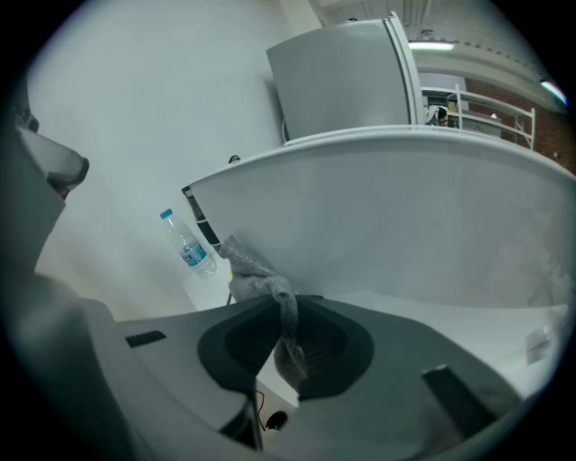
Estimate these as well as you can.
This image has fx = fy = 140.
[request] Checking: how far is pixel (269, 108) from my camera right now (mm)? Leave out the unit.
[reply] 575
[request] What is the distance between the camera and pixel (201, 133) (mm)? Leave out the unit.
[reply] 365
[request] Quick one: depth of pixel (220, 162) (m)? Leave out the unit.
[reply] 0.441
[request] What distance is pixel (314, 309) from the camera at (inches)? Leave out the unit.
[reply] 3.1
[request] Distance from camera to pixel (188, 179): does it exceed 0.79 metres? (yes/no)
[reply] No
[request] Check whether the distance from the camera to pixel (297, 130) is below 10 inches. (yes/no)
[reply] No
